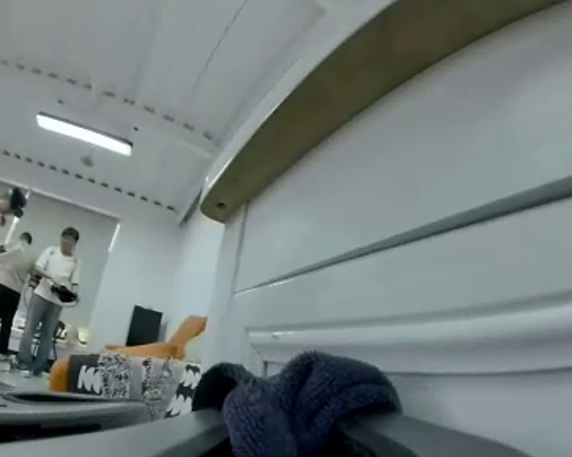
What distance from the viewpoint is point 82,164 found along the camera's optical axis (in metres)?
3.018

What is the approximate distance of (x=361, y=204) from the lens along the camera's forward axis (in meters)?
0.111

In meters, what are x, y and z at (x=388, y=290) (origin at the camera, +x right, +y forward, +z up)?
(0.039, 0.083, -0.023)

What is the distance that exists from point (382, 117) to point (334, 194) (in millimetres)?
50

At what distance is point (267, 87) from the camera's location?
2.034m

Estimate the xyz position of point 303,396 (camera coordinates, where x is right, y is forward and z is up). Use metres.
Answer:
(0.006, 0.071, -0.060)

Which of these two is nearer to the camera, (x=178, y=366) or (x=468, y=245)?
(x=468, y=245)

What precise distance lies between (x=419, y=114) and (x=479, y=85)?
0.098 ft

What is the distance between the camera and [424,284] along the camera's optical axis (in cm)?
7.3

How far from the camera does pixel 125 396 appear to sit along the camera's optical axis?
0.337m

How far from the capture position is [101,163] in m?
3.030

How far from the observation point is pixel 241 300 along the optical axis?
171mm

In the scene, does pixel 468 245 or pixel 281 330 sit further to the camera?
pixel 281 330

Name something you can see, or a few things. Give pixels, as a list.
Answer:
- cloth (297, 424)

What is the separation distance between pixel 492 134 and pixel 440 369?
8.5 cm

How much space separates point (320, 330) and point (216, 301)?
136mm

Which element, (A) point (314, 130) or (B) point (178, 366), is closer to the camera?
(A) point (314, 130)

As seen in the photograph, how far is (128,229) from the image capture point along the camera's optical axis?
137.70 inches
